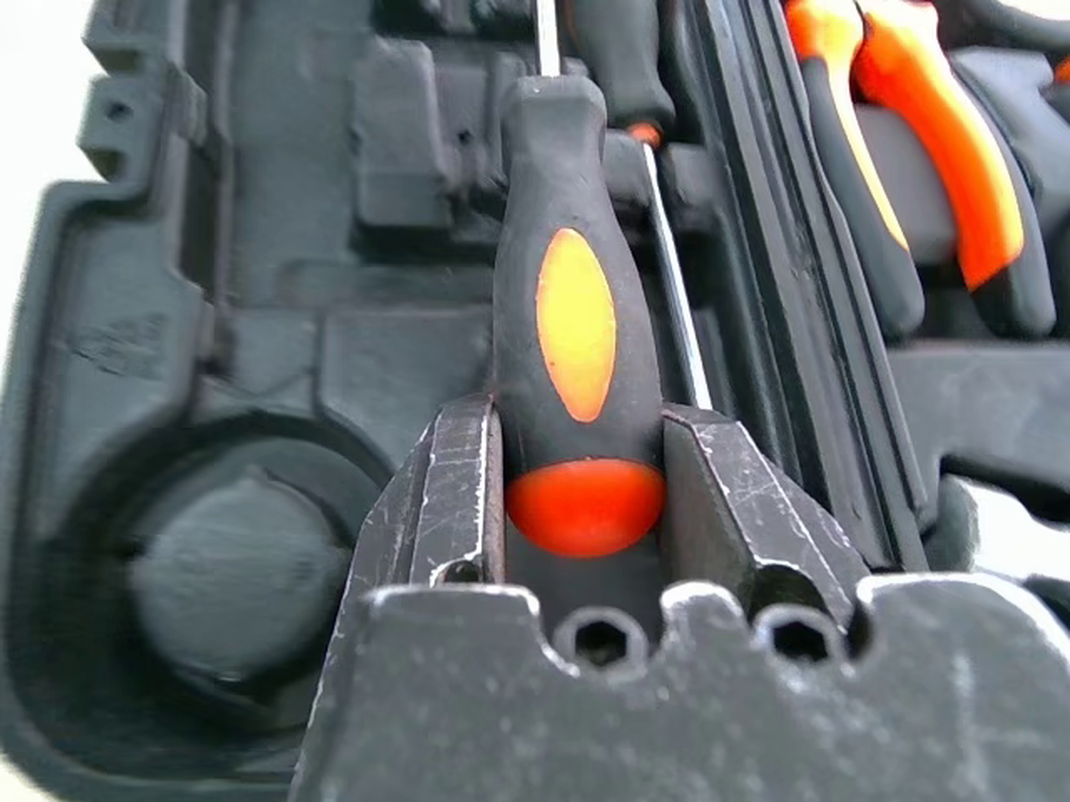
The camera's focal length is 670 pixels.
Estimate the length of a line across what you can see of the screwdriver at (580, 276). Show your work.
Physical size ≈ 2.2 cm
Edges: (494, 286), (637, 271)
Apparent size = √((637 - 494)² + (286 - 271)²) = 144 px
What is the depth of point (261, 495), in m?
0.115
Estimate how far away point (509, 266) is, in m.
0.105
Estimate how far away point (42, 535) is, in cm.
10.3
